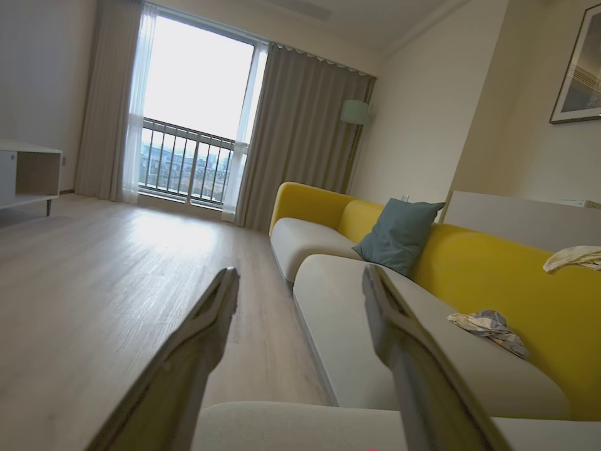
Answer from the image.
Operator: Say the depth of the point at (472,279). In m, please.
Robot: ~1.220 meters
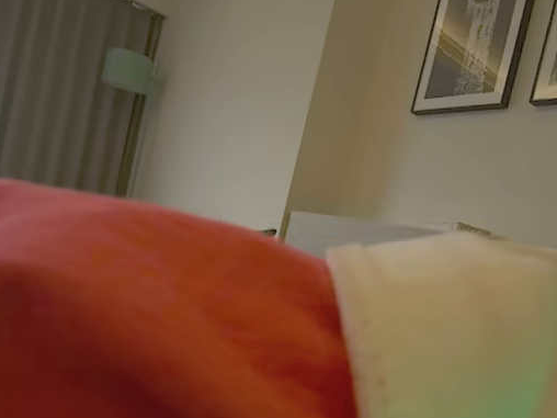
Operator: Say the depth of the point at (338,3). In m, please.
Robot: ~2.144 meters
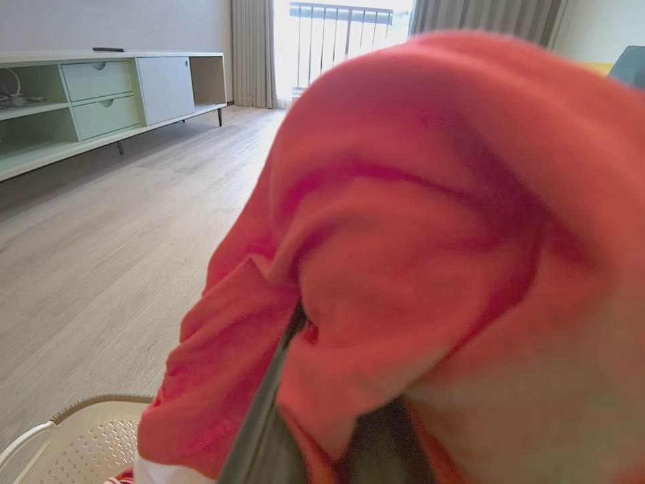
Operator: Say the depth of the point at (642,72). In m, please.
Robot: ~1.205 meters
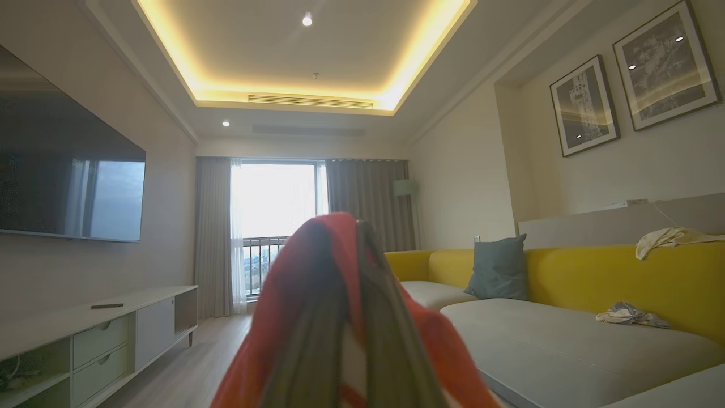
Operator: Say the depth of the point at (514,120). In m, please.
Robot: ~2.357 meters
